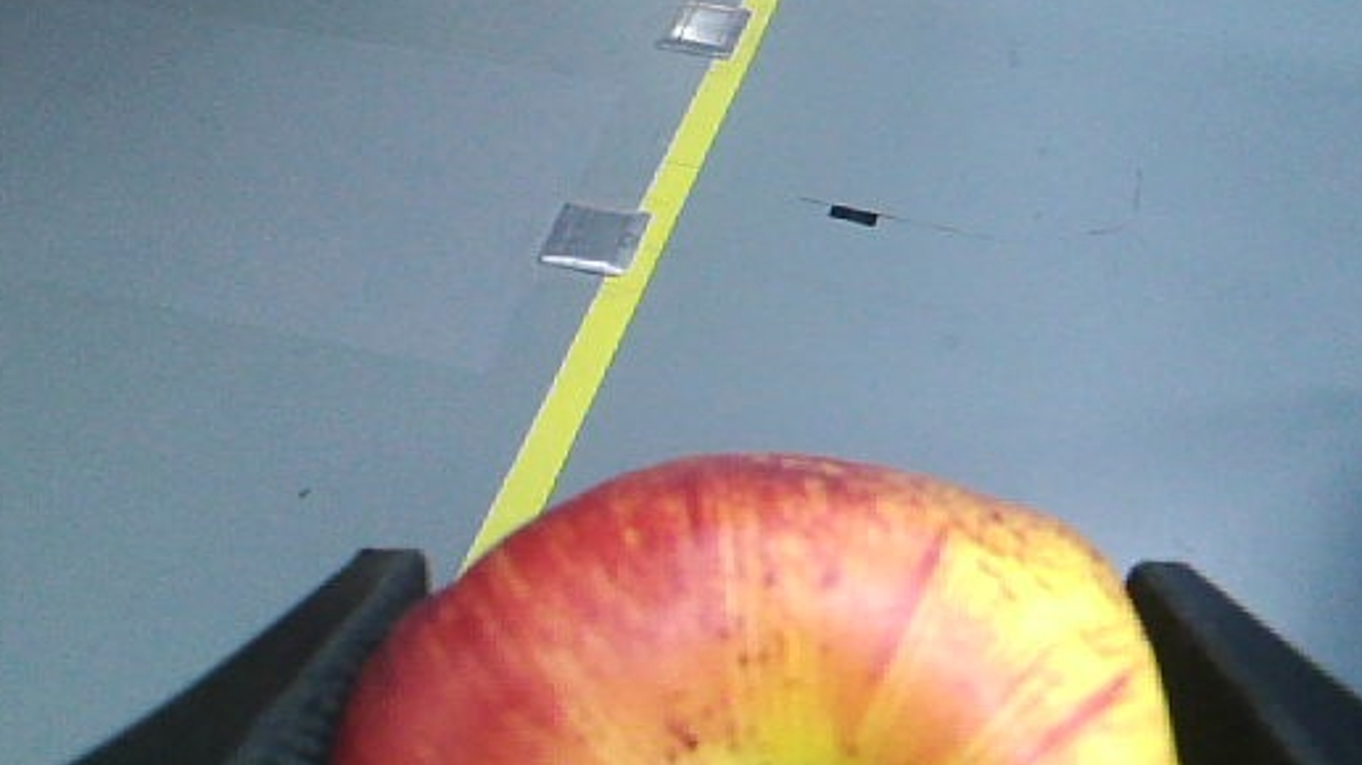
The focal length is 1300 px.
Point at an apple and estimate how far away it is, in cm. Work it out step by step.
Location: (764, 724)
Endpoints: (341, 728), (1167, 728)
Span in pixels = 1167 - 341 = 826 px
Physical span ≈ 6.5 cm
Distance = focal length × physical span / span in pixels = 1300 × 6.5 / 826 = 10.2 cm
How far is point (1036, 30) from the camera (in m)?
1.918
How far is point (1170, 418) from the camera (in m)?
1.468
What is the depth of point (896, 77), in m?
1.864
